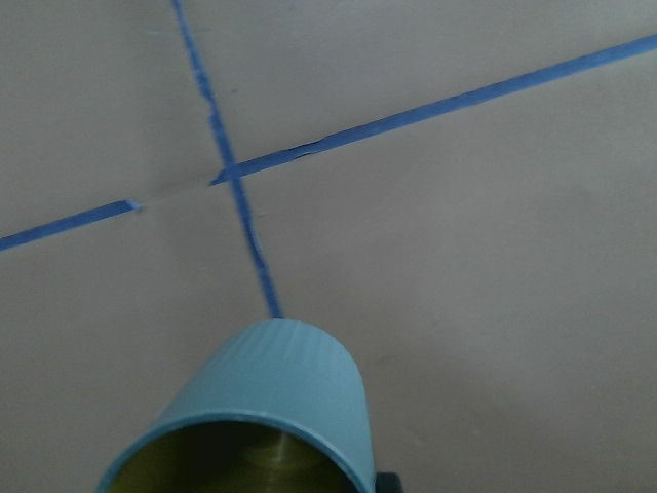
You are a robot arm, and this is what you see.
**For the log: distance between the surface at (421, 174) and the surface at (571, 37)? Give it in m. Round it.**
0.14 m

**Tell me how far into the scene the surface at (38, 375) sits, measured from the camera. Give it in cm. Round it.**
39 cm

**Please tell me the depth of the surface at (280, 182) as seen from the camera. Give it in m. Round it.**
0.36 m

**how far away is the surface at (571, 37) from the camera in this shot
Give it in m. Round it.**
0.34 m

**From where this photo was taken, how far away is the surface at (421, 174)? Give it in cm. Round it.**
35 cm

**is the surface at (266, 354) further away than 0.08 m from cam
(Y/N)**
Y

